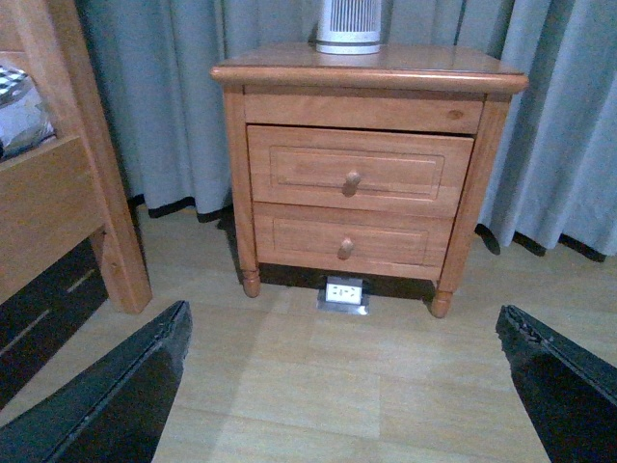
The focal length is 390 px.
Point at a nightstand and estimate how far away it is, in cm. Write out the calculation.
Pixel: (361, 154)
Edges: (231, 158), (485, 186)
Span in pixels = √((485 − 231)² + (186 − 158)²) = 256 px
True span ≈ 42.9 cm
Distance = focal length × true span / span in pixels = 390 × 42.9 / 256 = 65.4 cm
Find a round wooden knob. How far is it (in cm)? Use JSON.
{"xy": [352, 180], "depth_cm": 66.2}
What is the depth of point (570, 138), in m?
0.872
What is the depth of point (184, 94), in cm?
92.8
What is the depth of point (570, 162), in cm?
88.1
